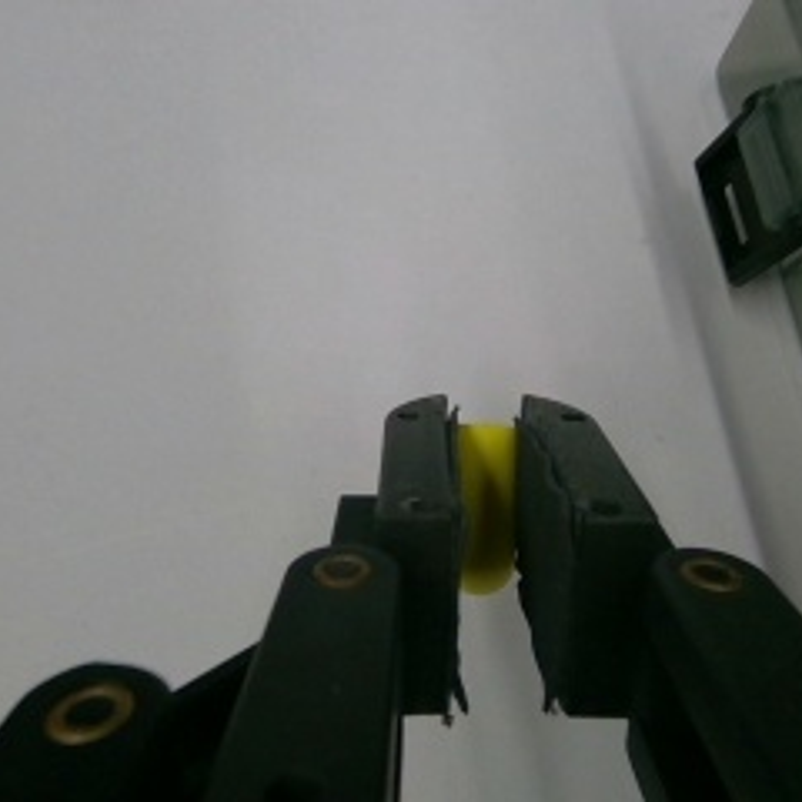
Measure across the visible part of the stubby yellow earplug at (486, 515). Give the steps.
Actual size ~ 2.1 cm
Endpoints: (486, 426), (486, 593)
Size in pixels = 593 - 426 = 167 px
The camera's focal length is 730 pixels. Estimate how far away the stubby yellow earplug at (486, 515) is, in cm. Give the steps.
Distance = focal length * actual size / size in pixels = 730 * 2.1 / 167 = 9.2 cm
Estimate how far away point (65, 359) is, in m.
0.147
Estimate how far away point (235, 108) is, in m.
0.159
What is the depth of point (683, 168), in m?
0.153
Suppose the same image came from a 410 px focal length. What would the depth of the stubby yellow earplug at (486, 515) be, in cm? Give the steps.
Distance = focal length * actual size / size in pixels = 410 * 2.1 / 167 = 5.2 cm
